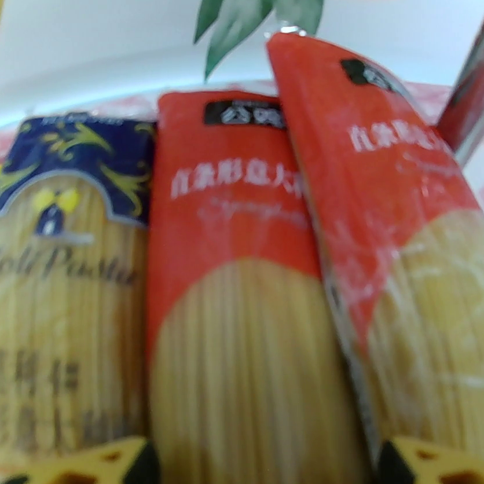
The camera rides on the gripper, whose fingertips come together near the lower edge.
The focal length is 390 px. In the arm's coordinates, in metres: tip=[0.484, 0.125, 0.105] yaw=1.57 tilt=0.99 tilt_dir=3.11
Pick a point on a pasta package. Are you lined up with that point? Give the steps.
Pasta package: pixel (440, 344)
Spot straight below the gripper: (277, 468)
Offset right in the image ≈ 0.044 m
Offset up in the image ≈ 0.030 m
Image right, in the arm's axes = (cos(yaw), sin(yaw)) = (cos(1.57), sin(1.57)) = (0.001, 1.000)
Image up, in the arm's axes = (-sin(yaw), cos(yaw)) = (-1.000, 0.001)
Move = offset right * image right + offset up * image up = 0.044 * (0.001, 1.000) + 0.030 * (-1.000, 0.001) = (-0.030, 0.044) m
Target = tip + move = (0.484, 0.125) + (-0.030, 0.044) = (0.454, 0.169) m
Distance to move = sqrt((-0.030)^2 + 0.044^2) = 0.053 m
Lined up (within 0.02 m)? 0.053 >= 0.02, so no
